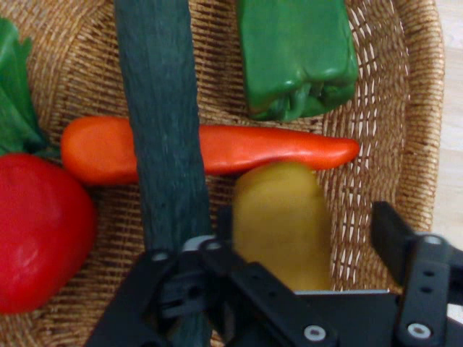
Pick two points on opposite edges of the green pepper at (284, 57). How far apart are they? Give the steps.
Real size: about 5.7 cm
Edges: (243, 62), (354, 51)
Size in the image = sqrt((354 - 243)^2 + (62 - 51)^2) = 112 px
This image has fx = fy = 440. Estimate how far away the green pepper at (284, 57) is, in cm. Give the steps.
Distance from the camera = focal length * real size / size in the image = 440 * 5.7 / 112 = 22.4 cm
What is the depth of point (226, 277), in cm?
12.7
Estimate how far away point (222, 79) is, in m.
0.290
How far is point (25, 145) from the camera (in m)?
0.256
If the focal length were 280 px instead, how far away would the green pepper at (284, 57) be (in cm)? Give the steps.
Distance from the camera = focal length * real size / size in the image = 280 * 5.7 / 112 = 14.2 cm
